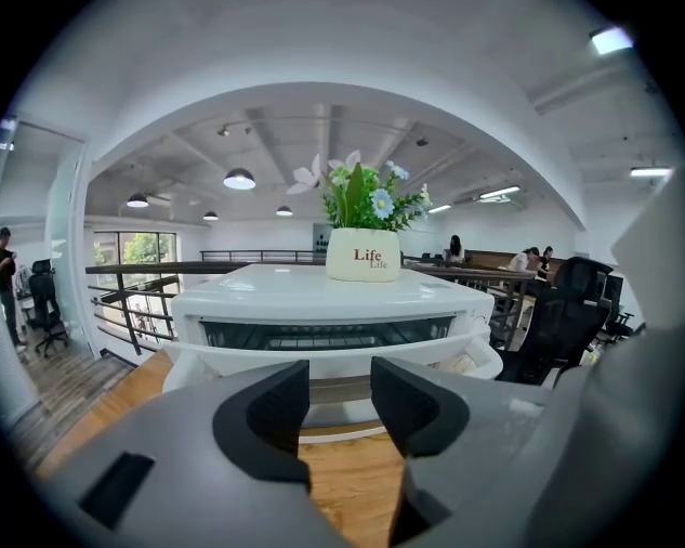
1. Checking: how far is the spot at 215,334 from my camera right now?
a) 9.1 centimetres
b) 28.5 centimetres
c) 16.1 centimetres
c
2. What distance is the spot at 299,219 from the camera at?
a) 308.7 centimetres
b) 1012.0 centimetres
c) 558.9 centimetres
c
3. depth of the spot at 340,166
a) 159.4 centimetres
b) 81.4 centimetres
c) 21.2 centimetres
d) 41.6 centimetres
c
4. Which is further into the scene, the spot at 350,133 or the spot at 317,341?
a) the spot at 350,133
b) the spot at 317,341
a
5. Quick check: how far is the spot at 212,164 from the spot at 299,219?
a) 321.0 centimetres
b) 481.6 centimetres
a
